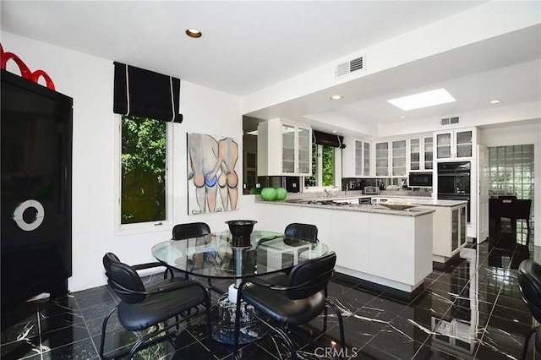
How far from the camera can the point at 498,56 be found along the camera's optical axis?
2.33m

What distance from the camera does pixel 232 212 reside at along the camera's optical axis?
4301 mm

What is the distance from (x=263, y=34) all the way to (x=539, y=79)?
4.04 metres

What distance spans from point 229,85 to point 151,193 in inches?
75.7

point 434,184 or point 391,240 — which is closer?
point 391,240

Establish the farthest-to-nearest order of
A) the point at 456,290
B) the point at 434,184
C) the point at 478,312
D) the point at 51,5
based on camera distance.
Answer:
1. the point at 434,184
2. the point at 456,290
3. the point at 478,312
4. the point at 51,5

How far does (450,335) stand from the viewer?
6.98 ft

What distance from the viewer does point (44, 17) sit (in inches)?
89.7

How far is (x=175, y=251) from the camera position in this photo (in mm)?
2336

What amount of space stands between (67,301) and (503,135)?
8274 millimetres

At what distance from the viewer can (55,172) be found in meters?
2.56

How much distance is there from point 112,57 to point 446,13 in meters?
3.43

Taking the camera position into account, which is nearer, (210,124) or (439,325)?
(439,325)

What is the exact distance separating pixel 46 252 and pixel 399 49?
3890 mm

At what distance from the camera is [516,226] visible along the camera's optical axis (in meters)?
6.04

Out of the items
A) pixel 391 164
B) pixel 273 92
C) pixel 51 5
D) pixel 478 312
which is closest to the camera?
pixel 51 5

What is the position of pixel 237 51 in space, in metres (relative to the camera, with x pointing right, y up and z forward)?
(-0.37, 1.41, 2.84)

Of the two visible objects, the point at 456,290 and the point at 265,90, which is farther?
the point at 265,90

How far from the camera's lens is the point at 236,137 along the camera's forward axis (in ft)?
14.4

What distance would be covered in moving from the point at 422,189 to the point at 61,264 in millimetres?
7373

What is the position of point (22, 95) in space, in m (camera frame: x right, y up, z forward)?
(-2.11, 0.72, 2.21)

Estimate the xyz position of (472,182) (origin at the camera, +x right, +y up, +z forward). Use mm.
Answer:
(4181, -44, 5371)

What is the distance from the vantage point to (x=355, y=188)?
7094mm
